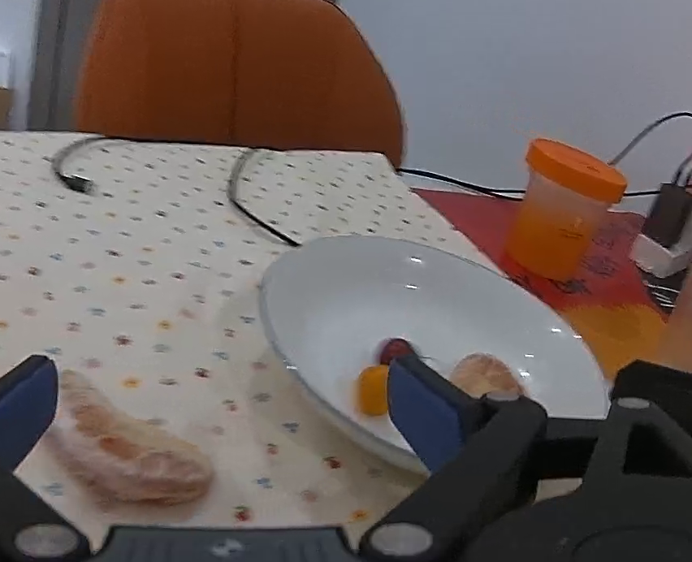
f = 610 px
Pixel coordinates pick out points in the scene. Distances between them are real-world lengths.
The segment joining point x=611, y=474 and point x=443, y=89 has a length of 136 cm.
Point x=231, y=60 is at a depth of 72 cm.
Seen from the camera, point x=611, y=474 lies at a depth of 8 cm.
